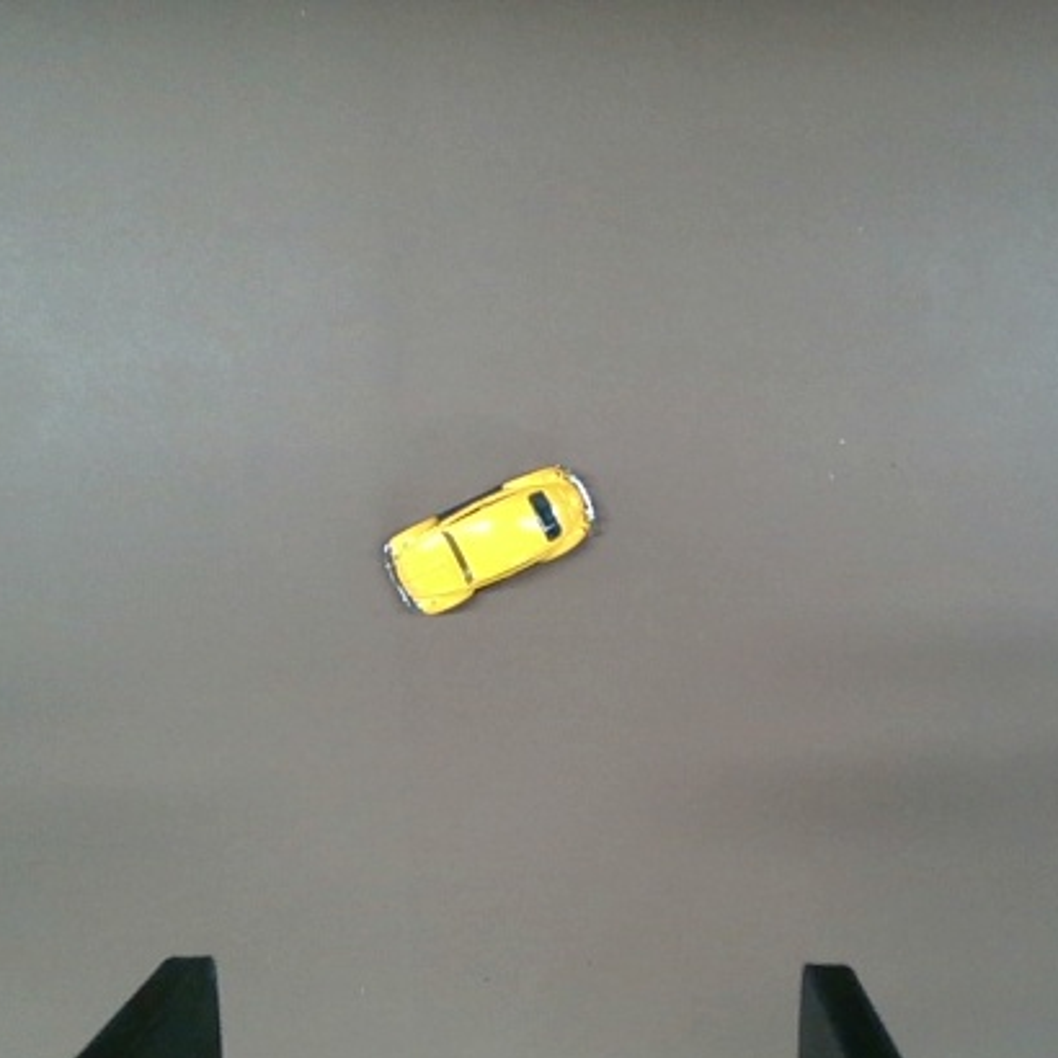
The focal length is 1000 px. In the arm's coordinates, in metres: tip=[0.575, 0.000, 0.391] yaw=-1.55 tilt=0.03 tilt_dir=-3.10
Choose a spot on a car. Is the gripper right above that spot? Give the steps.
Car: at (535, 517)
Where the gripper would land: (557, 625)
Gap right in the picture ~ -0.010 m
Gap up in the picture ~ 0.061 m
Picture right, in the arm's axes = (cos(yaw), sin(yaw)) = (cos(-1.55), sin(-1.55)) = (0.021, -1.000)
Picture up, in the arm's axes = (-sin(yaw), cos(yaw)) = (1.000, 0.021)
Move = gap right * picture right + gap up * picture up = -0.010 * (0.021, -1.000) + 0.061 * (1.000, 0.021) = (0.061, 0.011) m
Target = tip + move = (0.575, 0.000) + (0.061, 0.011) = (0.636, 0.011) m
Distance to move = sqrt(0.061**2 + 0.011**2) = 0.062 m
Lined up (within 0.02 m)? 0.062 >= 0.02, so no
